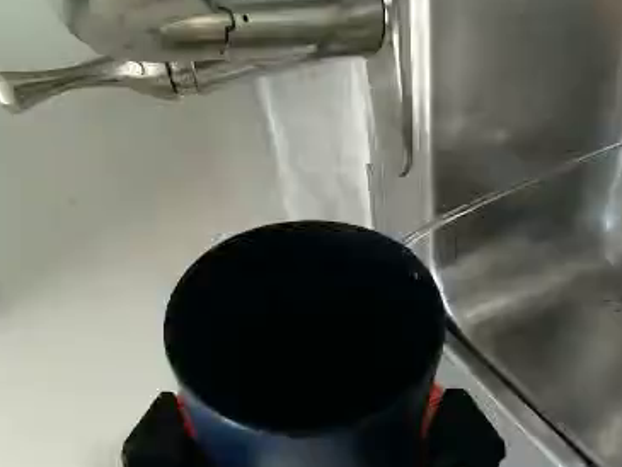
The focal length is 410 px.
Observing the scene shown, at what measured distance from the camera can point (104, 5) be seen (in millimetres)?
136

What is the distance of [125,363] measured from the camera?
0.499 metres

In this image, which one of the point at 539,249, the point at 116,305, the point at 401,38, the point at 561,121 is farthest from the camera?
the point at 116,305

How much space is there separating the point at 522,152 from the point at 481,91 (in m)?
0.074

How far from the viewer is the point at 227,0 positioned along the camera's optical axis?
0.249 meters

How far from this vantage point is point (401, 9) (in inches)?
12.42

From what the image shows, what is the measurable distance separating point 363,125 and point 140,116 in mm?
220

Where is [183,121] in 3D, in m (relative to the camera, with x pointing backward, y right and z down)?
(-0.426, -0.126, -0.106)

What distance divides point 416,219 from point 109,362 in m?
0.404

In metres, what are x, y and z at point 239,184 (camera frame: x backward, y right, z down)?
(-0.469, -0.079, -0.051)

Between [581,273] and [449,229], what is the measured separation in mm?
142

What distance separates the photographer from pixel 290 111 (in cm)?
43.3

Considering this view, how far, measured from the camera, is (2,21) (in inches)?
13.85

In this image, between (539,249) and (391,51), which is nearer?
(391,51)

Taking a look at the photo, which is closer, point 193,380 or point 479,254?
point 193,380

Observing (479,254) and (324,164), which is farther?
(324,164)

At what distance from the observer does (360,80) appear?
16.73 inches

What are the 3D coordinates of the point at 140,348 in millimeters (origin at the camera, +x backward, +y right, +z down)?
(-499, -215, 146)

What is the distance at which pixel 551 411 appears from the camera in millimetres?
284

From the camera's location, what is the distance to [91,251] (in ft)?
1.433

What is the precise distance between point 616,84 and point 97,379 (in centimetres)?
62.2

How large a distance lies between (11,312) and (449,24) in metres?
0.492

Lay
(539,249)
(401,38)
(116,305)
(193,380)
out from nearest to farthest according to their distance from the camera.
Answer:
(193,380) → (401,38) → (539,249) → (116,305)
